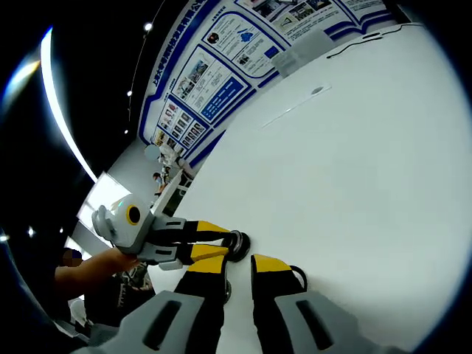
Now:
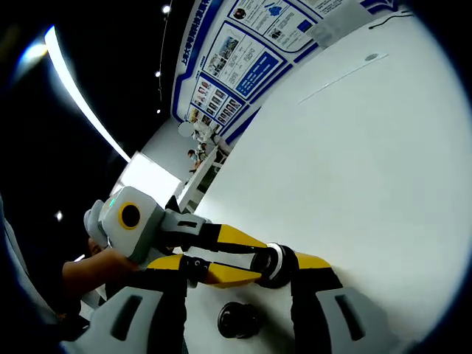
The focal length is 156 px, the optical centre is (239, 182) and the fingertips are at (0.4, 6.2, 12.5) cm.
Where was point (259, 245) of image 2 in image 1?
[225, 231]
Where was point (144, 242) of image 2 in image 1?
[141, 236]
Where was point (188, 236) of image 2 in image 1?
[175, 231]
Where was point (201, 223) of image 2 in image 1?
[184, 221]
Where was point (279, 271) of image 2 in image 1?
[240, 248]
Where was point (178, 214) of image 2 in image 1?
[167, 219]
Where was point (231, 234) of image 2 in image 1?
[206, 226]
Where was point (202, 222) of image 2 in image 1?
[184, 221]
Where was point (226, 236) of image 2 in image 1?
[202, 227]
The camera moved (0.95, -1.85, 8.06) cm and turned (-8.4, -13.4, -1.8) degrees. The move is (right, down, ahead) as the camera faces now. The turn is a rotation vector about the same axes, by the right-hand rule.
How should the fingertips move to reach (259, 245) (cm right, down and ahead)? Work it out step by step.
Same point in image 1: (225, 231)
Lens distortion: small
With the camera's turn undone = (225, 231) rotated by (8.4, 13.4, 1.8) degrees = (260, 207)
Shift in y = 207 - 245 = -38 px
Pixels from centre = 207 - 182 = 25 px
Depth = (focal length * move down - pixels from centre * move ahead) / shift = (156 * (-1.85) - 25 * 8.06) / (-38) = (-288.6 - 201.5) / (-38) = -490.1 / (-38) = 12.9 cm
Right of the camera ≈ 1.8 cm
Down from the camera ≈ 5.5 cm
From the fingertips = (right, down, depth) - fingertips = (1.8, 5.5, 12.9) - (0.4, 6.2, 12.5) = (1.4, -0.7, 0.4) cm
Between the fingers? yes
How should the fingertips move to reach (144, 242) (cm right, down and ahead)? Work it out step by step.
Same point in image 1: (141, 236)
Lens distortion: significant, but it mostly cancels in the depth
With the camera's turn undone = (141, 236) rotated by (8.4, 13.4, 1.8) degrees = (187, 205)
Shift in x = 187 - 144 = 43 px
Pixels from centre = 187 - 239 = -52 px
Depth = (focal length * move right - pixels from centre * move ahead) / shift = (156 * 0.95 - (-52) * 8.06) / 43 = (148.2 - (-419.12)) / 43 = 567.32 / 43 = 13.2 cm
Right of the camera ≈ -9.8 cm
Down from the camera ≈ 6.2 cm
From the fingertips = (right, down, depth) - fingertips = (-9.8, 6.2, 13.2) - (0.4, 6.2, 12.5) = (-10.2, 0.0, 0.7) cm
Between the fingers? no
